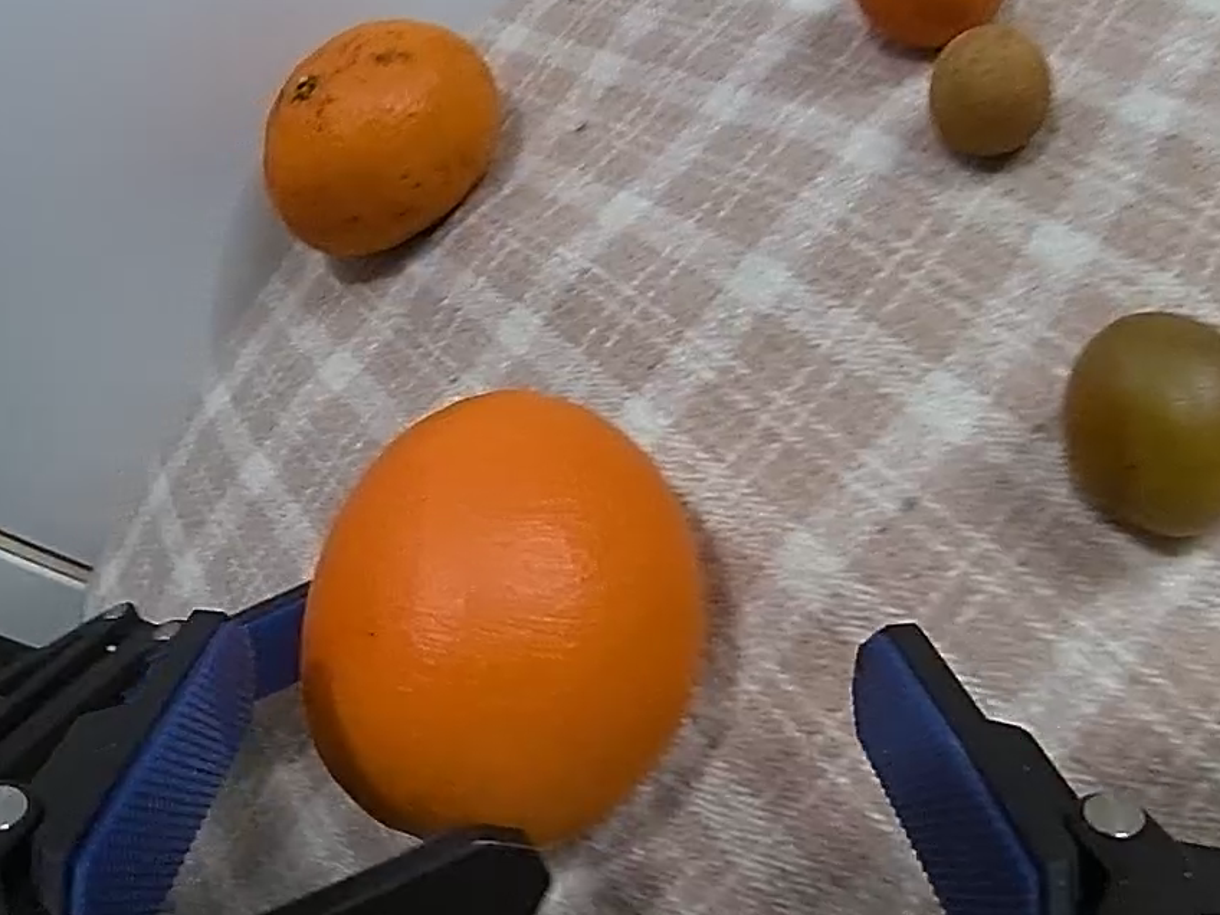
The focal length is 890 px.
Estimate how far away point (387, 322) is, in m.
0.250
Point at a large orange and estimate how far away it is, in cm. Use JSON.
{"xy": [502, 643], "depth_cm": 11.7}
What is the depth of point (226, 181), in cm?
28.3
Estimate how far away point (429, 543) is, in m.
0.124
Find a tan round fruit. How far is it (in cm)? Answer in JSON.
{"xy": [989, 79], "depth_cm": 14.8}
